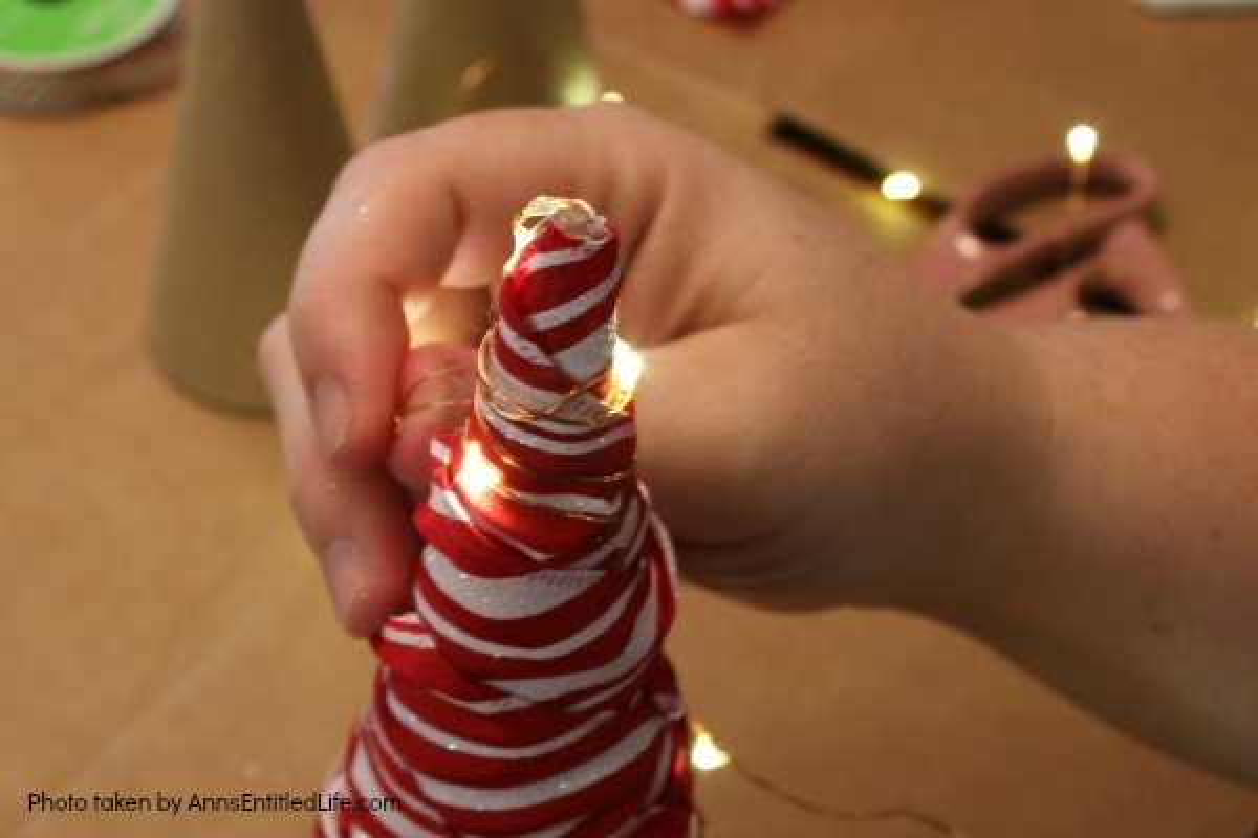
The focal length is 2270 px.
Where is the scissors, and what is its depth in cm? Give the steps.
Location: (1059, 246)
Endpoints: (919, 254), (1156, 239)
Span in pixels = sqrt((1156 - 919)**2 + (254 - 239)**2) = 237 px
True span ~ 7.0 cm
Depth = focal length * true span / span in pixels = 2270 * 7.0 / 237 = 67.0 cm
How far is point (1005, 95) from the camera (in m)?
0.730
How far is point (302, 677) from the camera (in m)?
0.543
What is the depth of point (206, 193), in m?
0.587
